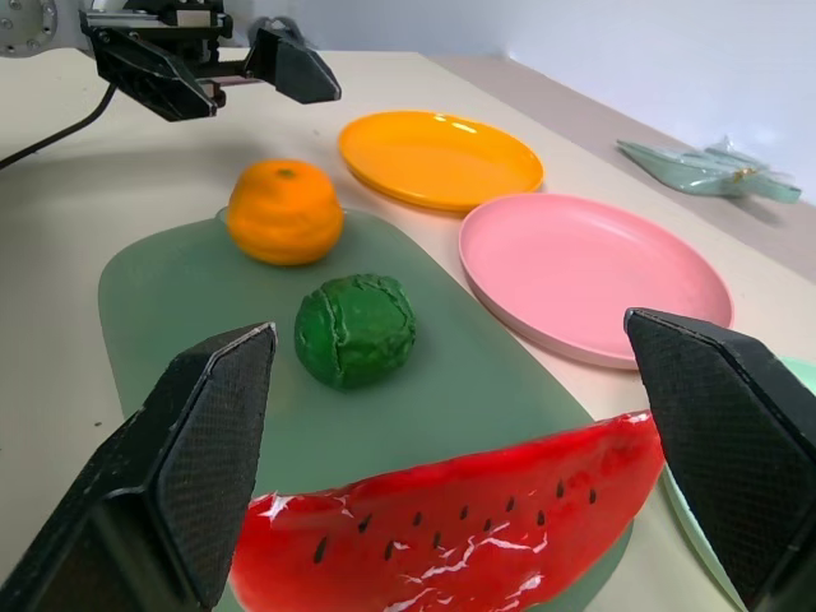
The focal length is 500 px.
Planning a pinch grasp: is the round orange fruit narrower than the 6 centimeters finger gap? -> no
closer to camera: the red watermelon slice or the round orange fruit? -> red watermelon slice
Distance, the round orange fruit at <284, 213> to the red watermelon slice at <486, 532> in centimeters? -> 21.7
